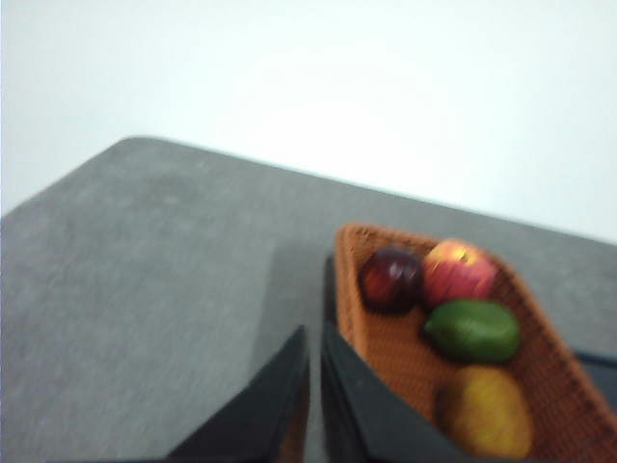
<question>How far is the yellowish fruit at (487, 410) from where the fingertips are?</question>
<answer>about 22.0 centimetres</answer>
<question>To center the wicker basket at (386, 358) on the gripper's axis, what sideways and vertical motion is required?</question>
<answer>5.9 centimetres to the right, 16.3 centimetres down</answer>
<question>How much farther forward along the approach axis is the wicker basket at (386, 358) than the fingertips?</question>
<answer>about 21.0 centimetres</answer>
